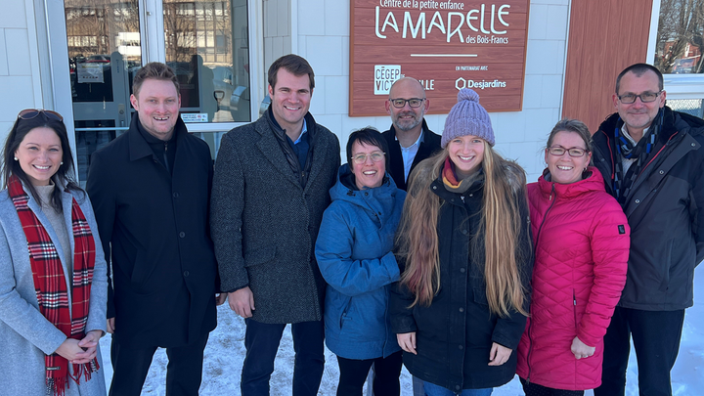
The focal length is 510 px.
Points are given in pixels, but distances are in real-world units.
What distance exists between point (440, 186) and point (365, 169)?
1.04 ft

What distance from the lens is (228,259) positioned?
2.02 m

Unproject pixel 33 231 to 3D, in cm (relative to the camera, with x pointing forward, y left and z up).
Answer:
(161, 102, -11)

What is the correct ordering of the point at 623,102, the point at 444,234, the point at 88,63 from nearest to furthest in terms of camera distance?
the point at 444,234 → the point at 623,102 → the point at 88,63

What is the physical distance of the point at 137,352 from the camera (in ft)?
6.57

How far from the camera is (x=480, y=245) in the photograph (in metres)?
1.74

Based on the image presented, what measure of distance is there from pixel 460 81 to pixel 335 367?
268cm

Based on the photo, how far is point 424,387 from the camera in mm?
1983

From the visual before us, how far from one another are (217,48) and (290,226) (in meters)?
2.80

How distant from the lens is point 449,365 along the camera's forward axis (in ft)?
5.91

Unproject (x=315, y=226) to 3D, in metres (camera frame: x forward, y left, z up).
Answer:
(2.11, 0.15, -0.12)

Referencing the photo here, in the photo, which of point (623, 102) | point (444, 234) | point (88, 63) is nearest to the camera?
point (444, 234)

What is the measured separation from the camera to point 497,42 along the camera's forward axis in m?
4.47

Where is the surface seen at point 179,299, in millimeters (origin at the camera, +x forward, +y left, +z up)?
(1998, 684, -403)

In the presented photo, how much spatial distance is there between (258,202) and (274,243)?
0.59 feet

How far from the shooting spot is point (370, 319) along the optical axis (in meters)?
1.96

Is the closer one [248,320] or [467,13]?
[248,320]

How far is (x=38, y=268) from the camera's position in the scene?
1.62 meters

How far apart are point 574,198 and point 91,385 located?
1.86m

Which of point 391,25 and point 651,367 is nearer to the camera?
point 651,367

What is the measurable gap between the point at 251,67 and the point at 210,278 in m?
2.80

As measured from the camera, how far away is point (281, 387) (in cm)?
270

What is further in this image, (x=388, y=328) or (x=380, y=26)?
(x=380, y=26)
